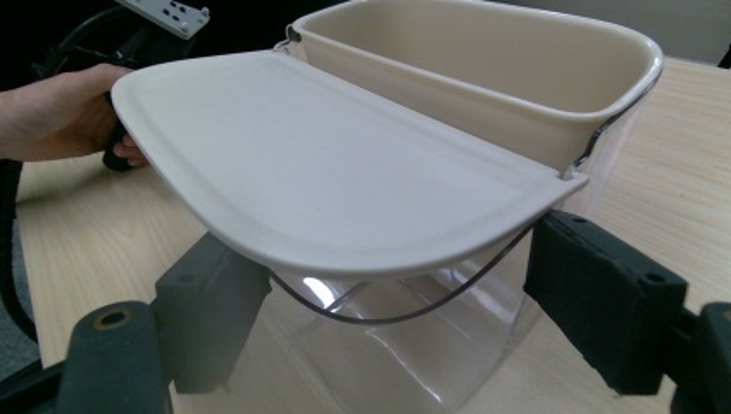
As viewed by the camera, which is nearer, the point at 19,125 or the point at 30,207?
the point at 19,125

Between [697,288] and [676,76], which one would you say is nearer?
[697,288]

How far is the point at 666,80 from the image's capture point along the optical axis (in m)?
0.384

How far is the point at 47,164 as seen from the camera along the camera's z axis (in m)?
0.394

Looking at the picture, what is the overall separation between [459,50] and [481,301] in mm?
143

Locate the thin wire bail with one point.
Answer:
(388, 318)

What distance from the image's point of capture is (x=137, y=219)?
31.0 cm

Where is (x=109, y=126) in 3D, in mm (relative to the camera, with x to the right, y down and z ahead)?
(-232, -73, 338)

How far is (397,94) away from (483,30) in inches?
2.90

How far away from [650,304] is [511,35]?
154mm

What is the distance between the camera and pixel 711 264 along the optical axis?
0.728 ft

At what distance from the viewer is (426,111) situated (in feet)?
0.467

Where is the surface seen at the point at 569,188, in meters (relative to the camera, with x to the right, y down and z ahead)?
(0.049, -0.004, 0.090)

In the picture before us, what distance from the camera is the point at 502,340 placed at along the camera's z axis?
0.661 ft

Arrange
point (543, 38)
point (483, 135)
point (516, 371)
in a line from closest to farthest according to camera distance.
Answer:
1. point (483, 135)
2. point (543, 38)
3. point (516, 371)

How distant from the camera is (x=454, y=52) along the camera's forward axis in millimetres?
207

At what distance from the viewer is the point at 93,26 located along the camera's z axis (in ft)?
0.970

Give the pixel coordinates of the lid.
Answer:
(345, 164)

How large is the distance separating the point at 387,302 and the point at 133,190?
0.866 ft
